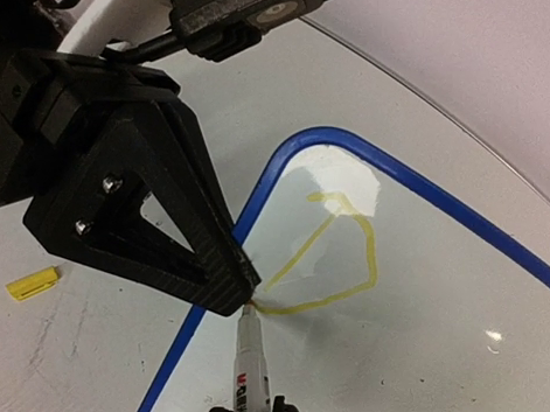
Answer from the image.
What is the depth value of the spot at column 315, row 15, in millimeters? 592 mm
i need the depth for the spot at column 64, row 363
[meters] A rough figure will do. 0.24 m
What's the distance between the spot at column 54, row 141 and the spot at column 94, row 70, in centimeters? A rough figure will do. 3 cm
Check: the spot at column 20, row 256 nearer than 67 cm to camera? yes
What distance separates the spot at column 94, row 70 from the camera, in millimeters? 117 mm
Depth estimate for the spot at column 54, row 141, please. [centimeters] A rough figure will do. 10 cm
